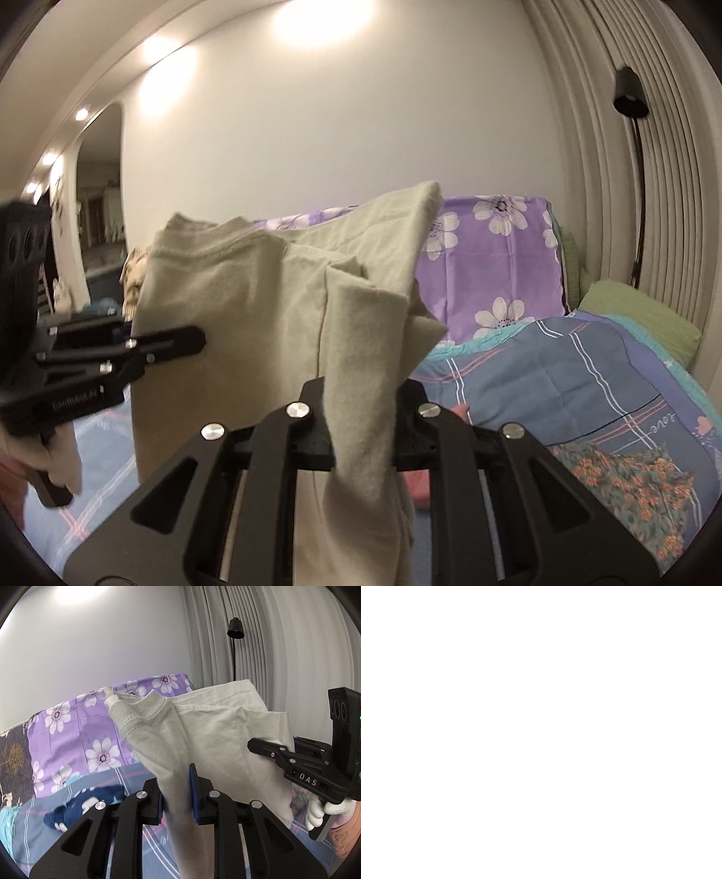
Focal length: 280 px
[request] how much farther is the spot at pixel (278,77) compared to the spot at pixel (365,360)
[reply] 100.8 centimeters
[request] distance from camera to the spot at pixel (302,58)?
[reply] 104.5 centimeters
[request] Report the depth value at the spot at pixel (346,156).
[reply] 114.1 centimeters
